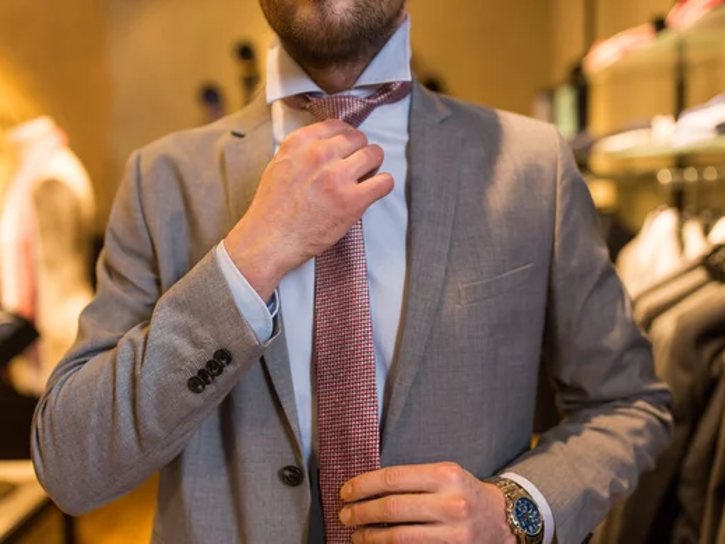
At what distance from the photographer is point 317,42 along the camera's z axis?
87 centimetres

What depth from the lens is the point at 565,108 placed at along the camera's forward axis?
10.8 feet

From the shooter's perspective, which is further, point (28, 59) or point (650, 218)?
point (28, 59)

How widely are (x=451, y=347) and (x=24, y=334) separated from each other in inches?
41.1

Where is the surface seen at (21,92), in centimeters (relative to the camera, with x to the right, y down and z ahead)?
(-128, -67, 268)

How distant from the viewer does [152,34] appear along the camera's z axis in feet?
15.4

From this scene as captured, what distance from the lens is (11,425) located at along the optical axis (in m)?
2.24

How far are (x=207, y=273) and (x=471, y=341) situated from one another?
13.2 inches

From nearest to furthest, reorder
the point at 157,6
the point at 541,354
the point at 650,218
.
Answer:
1. the point at 541,354
2. the point at 650,218
3. the point at 157,6

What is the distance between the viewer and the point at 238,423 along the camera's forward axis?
88cm

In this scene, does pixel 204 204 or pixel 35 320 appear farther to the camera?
pixel 35 320

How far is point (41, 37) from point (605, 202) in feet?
8.90

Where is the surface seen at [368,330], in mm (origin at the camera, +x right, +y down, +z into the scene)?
(6, 69, 849)

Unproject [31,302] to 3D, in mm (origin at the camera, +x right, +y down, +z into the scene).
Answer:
(-1078, 100, 2334)

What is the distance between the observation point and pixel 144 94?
471 centimetres

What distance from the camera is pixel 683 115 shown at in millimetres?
1886

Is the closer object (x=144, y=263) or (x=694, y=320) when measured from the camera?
(x=144, y=263)

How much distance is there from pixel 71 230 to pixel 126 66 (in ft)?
8.52

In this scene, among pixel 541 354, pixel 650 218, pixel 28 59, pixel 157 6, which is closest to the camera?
pixel 541 354

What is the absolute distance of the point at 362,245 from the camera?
88 cm

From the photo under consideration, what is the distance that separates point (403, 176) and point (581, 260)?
0.85 ft

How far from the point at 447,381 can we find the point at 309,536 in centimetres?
25

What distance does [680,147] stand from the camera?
5.89 feet
